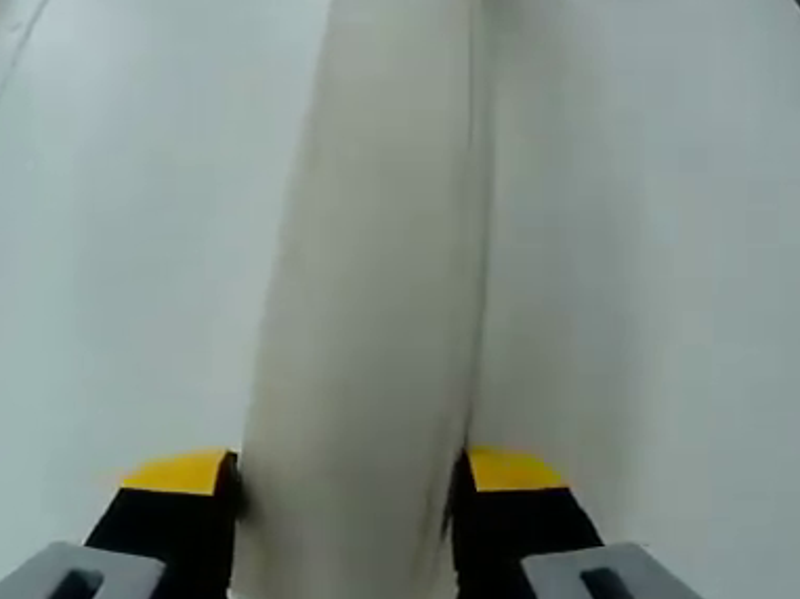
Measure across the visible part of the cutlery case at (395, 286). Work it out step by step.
Real size ≈ 5.4 cm
Edges: (273, 267), (485, 300)
Size in the image = √((485 − 273)² + (300 − 267)²) = 215 px
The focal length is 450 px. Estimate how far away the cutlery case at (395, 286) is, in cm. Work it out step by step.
Distance = focal length × real size / size in the image = 450 × 5.4 / 215 = 11.3 cm
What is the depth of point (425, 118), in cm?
11.7
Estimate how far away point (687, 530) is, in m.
0.095
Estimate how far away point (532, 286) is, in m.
0.132
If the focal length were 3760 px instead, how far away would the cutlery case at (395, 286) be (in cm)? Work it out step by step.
Distance = focal length × real size / size in the image = 3760 × 5.4 / 215 = 94.4 cm
